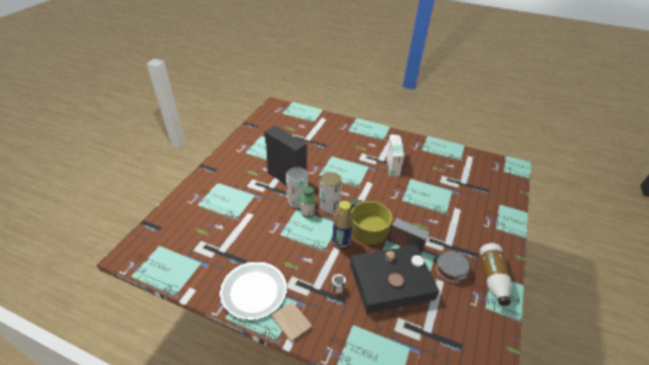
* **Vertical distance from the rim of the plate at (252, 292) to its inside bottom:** 1.1cm
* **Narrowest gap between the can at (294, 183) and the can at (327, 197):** 3.8cm
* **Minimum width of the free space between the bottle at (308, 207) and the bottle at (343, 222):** 10.1cm
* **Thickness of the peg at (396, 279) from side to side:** 3.7cm
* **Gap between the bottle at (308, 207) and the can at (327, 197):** 2.1cm
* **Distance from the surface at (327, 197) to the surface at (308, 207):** 6.5cm
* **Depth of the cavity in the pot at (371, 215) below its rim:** 5.5cm
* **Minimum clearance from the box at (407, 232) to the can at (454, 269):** 4.8cm
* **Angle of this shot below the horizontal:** 42 deg
